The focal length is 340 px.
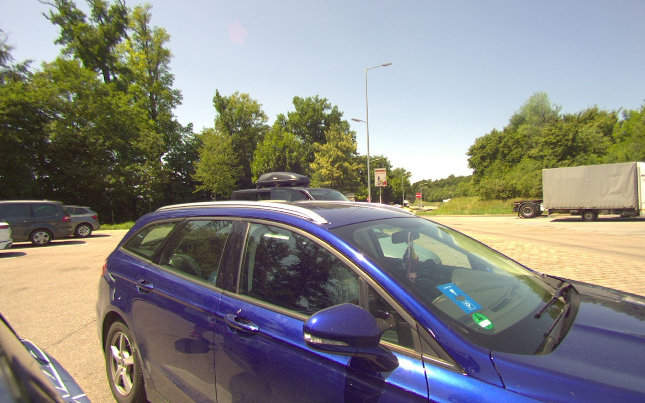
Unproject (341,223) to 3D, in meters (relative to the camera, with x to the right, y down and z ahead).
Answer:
(0.18, 0.17, 2.47)

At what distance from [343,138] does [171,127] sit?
71.8 feet

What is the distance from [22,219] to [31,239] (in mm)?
788

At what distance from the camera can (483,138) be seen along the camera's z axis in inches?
1966

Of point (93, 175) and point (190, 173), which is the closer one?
point (93, 175)

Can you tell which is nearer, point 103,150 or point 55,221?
point 55,221

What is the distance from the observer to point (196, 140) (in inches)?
1662

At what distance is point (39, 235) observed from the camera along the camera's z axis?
1268 centimetres

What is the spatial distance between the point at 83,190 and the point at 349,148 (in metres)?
23.1

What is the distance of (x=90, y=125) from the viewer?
81.7ft

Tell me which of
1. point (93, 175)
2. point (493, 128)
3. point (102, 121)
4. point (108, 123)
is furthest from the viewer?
point (493, 128)

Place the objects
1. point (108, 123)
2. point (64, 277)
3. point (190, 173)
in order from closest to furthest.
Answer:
point (64, 277) → point (108, 123) → point (190, 173)

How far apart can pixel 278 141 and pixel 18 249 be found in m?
24.9

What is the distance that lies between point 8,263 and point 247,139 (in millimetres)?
39492

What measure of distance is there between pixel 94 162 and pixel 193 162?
12.1 metres

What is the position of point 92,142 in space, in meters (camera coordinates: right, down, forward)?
(-16.37, -4.10, 24.43)

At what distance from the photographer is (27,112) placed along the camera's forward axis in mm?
25162

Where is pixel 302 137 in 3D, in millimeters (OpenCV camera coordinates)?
(-3263, -13302, 72537)

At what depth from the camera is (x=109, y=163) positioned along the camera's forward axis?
2838 centimetres

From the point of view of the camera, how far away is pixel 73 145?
80.1 ft

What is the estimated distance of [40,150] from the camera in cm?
2266

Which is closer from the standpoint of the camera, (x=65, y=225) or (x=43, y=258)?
(x=43, y=258)

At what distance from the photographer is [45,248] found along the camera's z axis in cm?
1234
